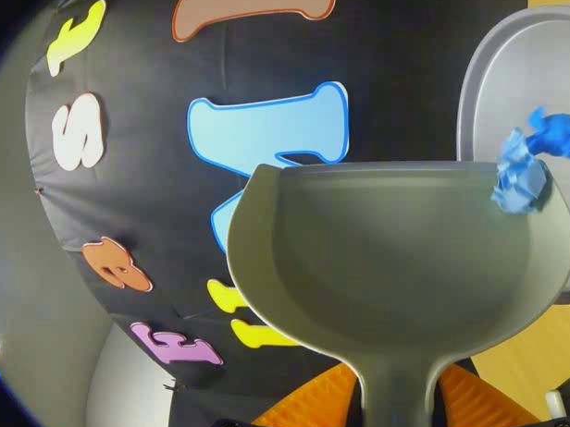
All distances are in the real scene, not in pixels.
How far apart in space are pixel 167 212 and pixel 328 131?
46.2 centimetres

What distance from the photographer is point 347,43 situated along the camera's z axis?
517 mm

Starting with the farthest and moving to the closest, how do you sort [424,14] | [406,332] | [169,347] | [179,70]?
[169,347], [179,70], [424,14], [406,332]

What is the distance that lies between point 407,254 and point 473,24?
607mm

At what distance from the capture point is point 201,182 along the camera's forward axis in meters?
0.68

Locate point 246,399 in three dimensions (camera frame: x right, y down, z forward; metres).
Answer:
(-0.251, 0.872, 1.044)

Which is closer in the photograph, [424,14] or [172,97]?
[424,14]

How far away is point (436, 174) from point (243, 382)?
114.5cm

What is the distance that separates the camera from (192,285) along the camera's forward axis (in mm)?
789

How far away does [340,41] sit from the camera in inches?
20.45

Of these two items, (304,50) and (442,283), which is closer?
(442,283)

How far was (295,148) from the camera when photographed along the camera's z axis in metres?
0.59

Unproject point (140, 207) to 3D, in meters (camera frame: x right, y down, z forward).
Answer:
(-0.418, -0.024, 0.765)

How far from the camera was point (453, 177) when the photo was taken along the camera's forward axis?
18.5cm

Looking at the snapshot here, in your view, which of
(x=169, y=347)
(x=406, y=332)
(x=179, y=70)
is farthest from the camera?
(x=169, y=347)

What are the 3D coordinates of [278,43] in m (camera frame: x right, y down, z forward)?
(-0.053, -0.410, 0.551)

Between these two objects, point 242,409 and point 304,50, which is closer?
point 304,50

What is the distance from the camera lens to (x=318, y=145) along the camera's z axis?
1.899 ft

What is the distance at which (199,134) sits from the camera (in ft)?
2.14

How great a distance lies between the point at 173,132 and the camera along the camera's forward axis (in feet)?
2.19

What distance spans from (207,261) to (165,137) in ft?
1.19

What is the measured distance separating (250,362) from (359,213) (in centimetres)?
92.9

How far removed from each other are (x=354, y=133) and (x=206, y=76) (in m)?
0.38
